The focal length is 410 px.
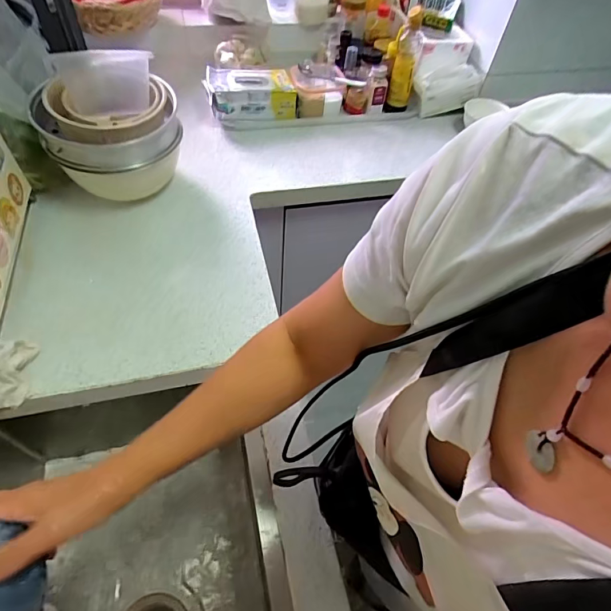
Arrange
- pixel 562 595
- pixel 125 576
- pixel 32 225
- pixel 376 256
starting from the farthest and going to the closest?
pixel 32 225
pixel 125 576
pixel 376 256
pixel 562 595

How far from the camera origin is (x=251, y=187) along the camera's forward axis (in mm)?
934

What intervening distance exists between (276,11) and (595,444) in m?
1.330

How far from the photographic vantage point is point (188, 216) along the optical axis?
0.852m

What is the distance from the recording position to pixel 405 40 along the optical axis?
3.329 feet

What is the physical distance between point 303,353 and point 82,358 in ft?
1.424

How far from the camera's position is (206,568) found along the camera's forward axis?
0.662m

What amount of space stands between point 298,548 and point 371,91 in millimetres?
1050

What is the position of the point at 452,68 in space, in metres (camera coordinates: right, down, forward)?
(0.392, -0.629, 1.099)

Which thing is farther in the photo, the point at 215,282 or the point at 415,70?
the point at 415,70

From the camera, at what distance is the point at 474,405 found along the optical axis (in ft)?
0.827

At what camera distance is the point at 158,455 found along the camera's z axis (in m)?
0.375

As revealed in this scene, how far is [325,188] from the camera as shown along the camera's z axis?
964mm

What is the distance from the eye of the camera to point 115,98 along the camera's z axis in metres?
0.803

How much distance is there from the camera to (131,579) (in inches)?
25.73

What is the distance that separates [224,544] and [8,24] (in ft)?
3.409

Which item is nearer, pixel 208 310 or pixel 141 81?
pixel 208 310

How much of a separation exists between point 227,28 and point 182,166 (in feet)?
1.622

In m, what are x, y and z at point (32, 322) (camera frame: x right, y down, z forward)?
(-0.439, 0.028, 0.665)

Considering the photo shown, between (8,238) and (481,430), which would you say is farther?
(8,238)

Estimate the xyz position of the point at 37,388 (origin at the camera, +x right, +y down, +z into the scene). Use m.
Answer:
(-0.399, 0.123, 0.616)

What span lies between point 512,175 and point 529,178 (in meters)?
0.011

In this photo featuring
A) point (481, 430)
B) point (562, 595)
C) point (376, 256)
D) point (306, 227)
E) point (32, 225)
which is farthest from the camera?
point (306, 227)
